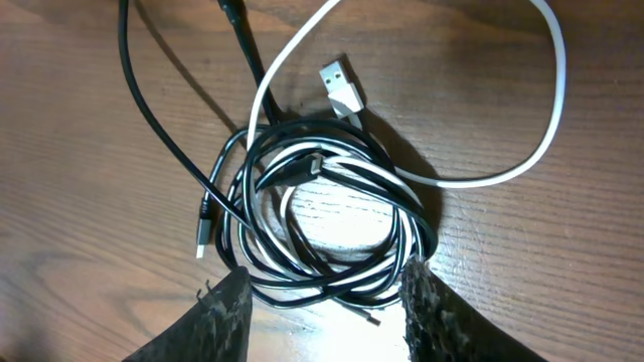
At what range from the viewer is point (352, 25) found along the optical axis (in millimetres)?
152

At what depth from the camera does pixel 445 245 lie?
0.167 m

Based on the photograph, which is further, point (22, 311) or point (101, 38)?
point (22, 311)

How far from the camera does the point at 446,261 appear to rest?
0.556 ft

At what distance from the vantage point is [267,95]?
0.175 metres

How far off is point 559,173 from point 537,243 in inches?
1.37

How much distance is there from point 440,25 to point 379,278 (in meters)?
0.124

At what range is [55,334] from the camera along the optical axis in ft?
1.085

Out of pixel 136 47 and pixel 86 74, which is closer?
pixel 136 47

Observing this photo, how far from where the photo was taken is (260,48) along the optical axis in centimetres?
17.1

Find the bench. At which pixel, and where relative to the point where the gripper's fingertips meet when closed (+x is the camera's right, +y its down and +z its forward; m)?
(562, 302), offset (0.118, 0.024, 0.061)

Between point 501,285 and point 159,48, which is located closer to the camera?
point 501,285

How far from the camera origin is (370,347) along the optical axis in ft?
0.661

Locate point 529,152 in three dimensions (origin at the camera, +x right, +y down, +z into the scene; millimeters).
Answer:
(93, -12, 143)

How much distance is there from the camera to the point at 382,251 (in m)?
0.174

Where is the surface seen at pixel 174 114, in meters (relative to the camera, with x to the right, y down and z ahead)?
(-0.089, -0.041, 0.201)

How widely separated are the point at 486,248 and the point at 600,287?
0.050 metres

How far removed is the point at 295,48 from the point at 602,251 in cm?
17.1
